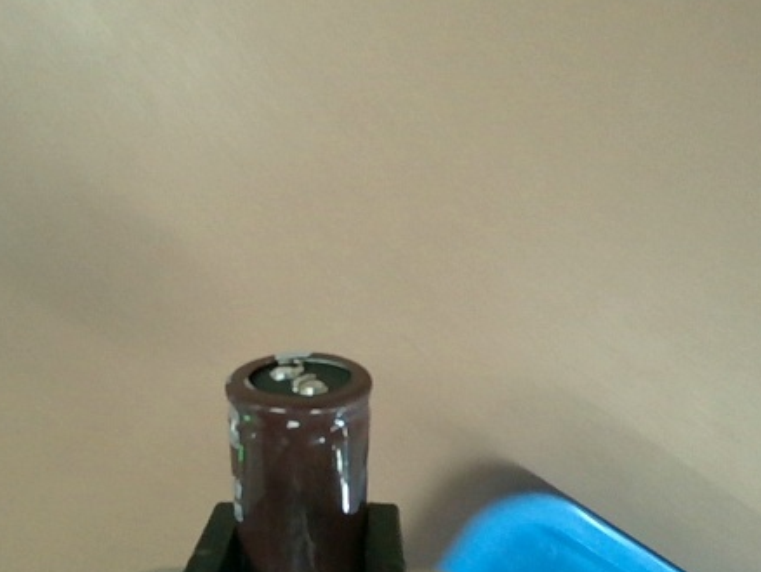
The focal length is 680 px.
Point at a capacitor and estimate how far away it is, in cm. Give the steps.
Location: (299, 513)
Edge pixels: (235, 509), (365, 509)
Apparent size = 365 - 235 = 130 px
Actual size ≈ 2.8 cm
Distance = focal length × actual size / apparent size = 680 × 2.8 / 130 = 14.6 cm
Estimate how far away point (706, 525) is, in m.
0.339
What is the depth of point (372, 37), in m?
0.311
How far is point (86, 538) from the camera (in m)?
0.342
